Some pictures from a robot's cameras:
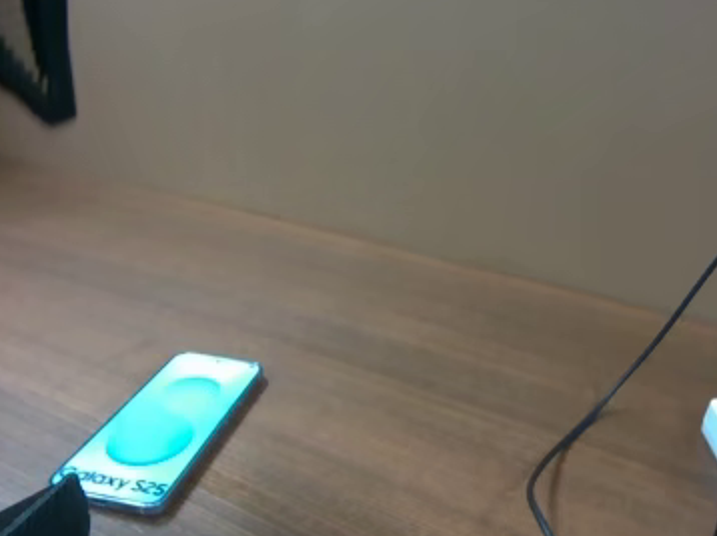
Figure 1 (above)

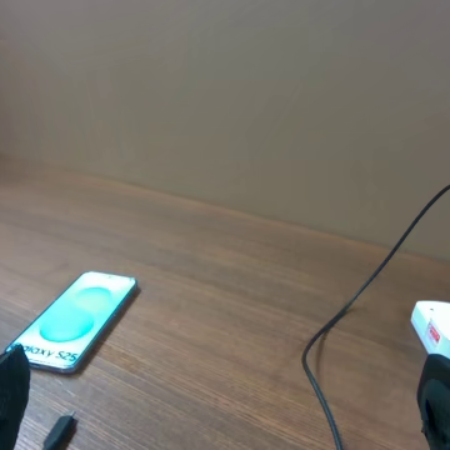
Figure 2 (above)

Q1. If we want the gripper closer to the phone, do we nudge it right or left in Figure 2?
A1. left

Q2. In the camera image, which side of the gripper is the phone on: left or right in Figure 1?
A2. left

